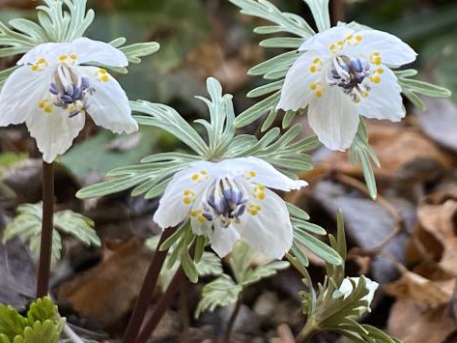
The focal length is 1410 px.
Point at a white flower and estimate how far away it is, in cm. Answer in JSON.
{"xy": [231, 204], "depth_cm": 19.2}
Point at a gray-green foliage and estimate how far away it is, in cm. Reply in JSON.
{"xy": [213, 149], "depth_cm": 20.1}
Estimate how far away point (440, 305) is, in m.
0.26
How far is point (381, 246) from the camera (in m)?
0.28
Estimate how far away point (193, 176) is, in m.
0.19
